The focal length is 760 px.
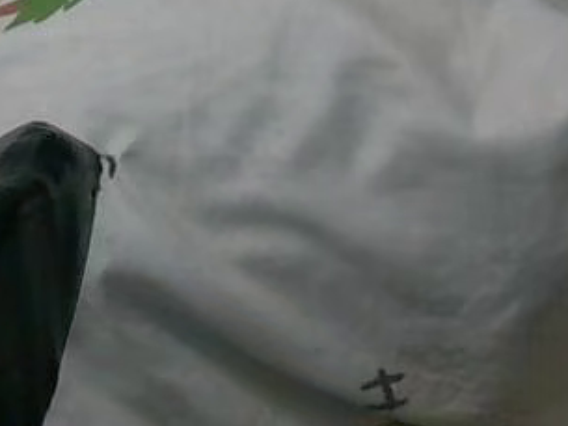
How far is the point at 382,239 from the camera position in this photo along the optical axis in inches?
10.35

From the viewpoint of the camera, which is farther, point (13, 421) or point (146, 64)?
point (146, 64)

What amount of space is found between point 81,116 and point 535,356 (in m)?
0.187

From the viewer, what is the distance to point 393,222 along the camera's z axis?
26.2 centimetres

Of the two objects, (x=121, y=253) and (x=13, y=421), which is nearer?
(x=13, y=421)

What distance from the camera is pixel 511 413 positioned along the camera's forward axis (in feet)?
0.980

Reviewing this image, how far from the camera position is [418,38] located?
27.6 cm

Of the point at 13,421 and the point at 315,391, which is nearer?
the point at 13,421

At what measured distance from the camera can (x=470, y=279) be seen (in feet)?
0.878

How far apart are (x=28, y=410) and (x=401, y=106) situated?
20.2cm

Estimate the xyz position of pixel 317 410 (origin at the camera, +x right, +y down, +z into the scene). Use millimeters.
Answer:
(13, 74, 296)

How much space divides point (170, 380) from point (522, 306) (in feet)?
0.425

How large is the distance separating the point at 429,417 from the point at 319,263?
8.0 cm

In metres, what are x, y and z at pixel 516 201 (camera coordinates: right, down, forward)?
(0.079, -0.004, 0.259)

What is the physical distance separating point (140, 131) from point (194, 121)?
19 millimetres

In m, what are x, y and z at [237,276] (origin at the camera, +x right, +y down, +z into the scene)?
(-0.016, 0.021, 0.265)

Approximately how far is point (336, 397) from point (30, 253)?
23.0 centimetres

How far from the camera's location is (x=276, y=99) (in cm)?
26.3

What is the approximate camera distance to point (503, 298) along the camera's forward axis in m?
0.271

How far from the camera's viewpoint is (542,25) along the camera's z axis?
284 mm

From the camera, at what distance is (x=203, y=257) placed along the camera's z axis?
10.33 inches
